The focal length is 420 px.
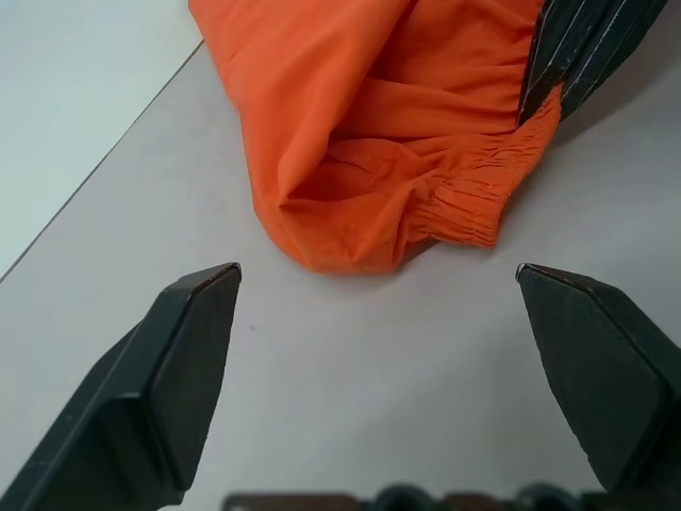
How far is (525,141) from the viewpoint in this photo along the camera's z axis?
0.153m

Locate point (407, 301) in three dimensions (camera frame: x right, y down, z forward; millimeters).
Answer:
(26, 17, 162)

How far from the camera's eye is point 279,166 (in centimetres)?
16.1

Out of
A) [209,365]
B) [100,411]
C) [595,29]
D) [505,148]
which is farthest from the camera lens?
[505,148]

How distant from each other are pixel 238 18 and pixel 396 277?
0.169 m

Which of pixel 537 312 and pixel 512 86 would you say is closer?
pixel 537 312

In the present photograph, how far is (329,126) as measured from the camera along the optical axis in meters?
0.157

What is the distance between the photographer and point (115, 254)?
24.2 cm

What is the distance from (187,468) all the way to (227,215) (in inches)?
6.44

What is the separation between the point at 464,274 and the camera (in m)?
0.158

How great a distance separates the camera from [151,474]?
0.212 ft

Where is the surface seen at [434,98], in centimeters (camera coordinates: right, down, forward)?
(3.9, -6.6, 17.3)

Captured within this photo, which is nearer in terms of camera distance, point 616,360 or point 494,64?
point 616,360

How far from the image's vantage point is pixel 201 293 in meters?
0.078

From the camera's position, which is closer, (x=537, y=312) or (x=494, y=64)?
(x=537, y=312)

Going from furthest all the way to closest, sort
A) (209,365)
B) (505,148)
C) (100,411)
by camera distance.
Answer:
1. (505,148)
2. (209,365)
3. (100,411)

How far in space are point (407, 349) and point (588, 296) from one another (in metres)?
0.084

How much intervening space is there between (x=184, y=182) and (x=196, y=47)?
123 millimetres

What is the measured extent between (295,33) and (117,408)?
0.555 ft

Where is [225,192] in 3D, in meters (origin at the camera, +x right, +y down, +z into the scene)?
(-0.063, -0.035, 0.228)

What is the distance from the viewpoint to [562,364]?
8.4cm

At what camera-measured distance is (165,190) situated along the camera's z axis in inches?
9.87

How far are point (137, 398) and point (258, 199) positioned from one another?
0.121 m
